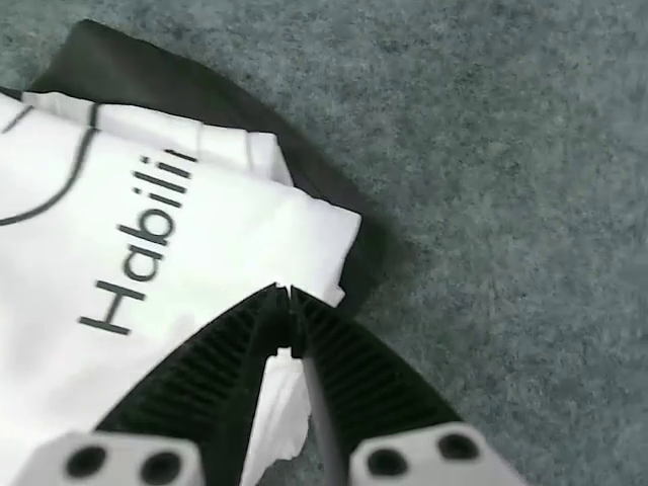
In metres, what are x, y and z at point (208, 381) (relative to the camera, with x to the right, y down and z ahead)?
(-0.022, 0.029, 0.094)

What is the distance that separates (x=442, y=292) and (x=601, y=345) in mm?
90

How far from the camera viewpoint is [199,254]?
0.18 metres

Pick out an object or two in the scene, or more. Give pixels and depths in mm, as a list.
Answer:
- folded white shirt [153,203]: 174 mm
- dark shirt [153,76]: 189 mm

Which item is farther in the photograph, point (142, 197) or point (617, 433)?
point (617, 433)

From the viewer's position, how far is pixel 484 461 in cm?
7.5

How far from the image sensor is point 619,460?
0.792ft

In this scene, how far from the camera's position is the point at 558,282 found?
0.768ft

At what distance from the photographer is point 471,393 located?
231 millimetres

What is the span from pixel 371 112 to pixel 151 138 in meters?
0.10

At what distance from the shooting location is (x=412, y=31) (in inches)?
8.61

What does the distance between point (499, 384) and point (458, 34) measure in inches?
6.81

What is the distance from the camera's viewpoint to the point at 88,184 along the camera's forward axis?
0.17m

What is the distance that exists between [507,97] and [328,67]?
8.9 cm

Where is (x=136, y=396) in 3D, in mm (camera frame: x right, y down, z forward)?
(-35, 31, 88)

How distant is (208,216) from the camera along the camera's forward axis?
6.93 inches

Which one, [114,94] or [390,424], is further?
[114,94]

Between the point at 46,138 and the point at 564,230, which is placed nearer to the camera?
the point at 46,138
